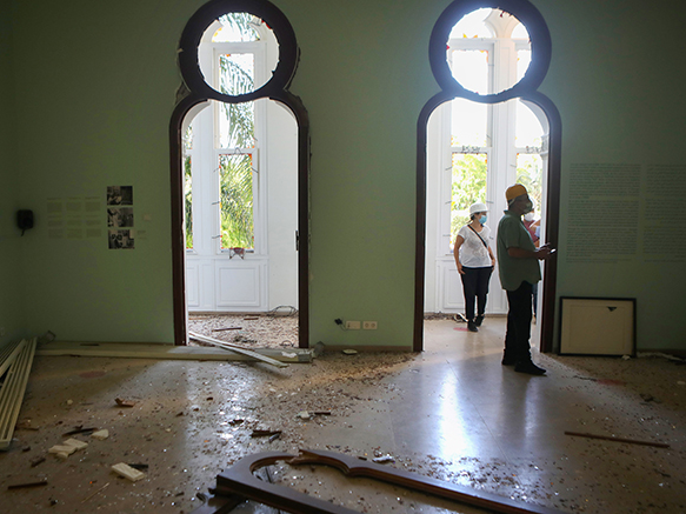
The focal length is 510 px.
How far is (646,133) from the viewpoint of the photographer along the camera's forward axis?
4.91 meters

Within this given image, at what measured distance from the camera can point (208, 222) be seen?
7.07 meters

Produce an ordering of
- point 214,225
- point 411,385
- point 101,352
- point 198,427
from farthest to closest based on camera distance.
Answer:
point 214,225 > point 101,352 > point 411,385 > point 198,427

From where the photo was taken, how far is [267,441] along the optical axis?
10.3 ft

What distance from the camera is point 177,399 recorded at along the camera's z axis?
3882 mm

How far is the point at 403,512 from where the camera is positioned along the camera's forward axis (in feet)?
7.90

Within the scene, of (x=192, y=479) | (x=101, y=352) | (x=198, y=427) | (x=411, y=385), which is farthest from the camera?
(x=101, y=352)

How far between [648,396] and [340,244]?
2929 millimetres

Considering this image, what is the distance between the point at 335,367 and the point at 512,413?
1.63 meters

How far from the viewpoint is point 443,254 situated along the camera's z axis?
7.03m

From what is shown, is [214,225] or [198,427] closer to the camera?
[198,427]

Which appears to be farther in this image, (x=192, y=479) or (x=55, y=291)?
(x=55, y=291)

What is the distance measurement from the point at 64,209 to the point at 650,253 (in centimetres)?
591

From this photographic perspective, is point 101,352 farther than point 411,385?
Yes

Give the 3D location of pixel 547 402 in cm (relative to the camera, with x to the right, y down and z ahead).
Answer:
(155, 111, 384)

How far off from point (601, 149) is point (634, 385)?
2.23 m

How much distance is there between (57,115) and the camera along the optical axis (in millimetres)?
5161

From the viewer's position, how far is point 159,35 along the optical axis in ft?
16.5

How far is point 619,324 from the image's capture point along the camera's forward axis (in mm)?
5010

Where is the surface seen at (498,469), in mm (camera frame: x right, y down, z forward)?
(866, 1188, 2826)

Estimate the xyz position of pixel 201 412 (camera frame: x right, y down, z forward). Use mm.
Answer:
(-1006, 1108, 3626)

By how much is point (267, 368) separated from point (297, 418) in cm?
118

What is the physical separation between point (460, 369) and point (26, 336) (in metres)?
4.44
